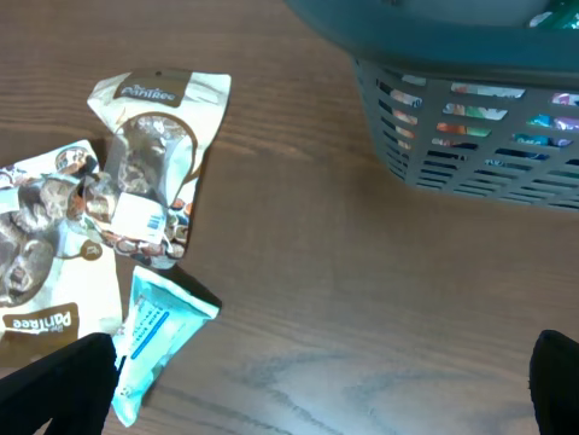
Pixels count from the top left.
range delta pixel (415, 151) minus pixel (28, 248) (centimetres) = -15.8
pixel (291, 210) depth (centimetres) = 39.6
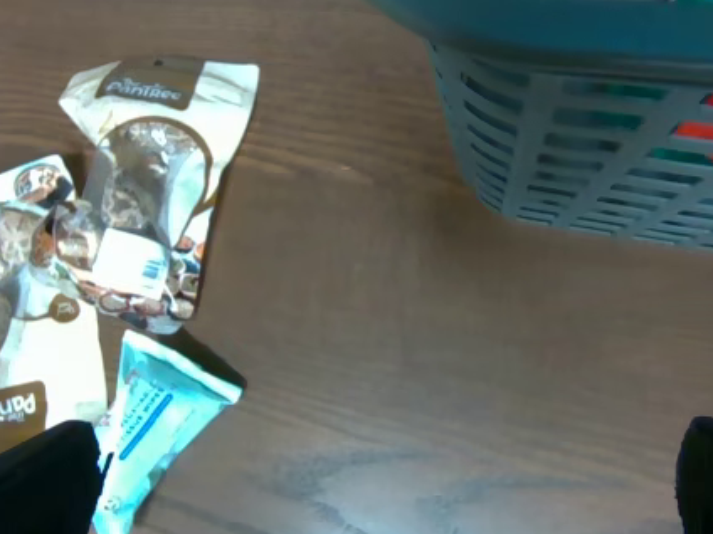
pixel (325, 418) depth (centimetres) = 37.5
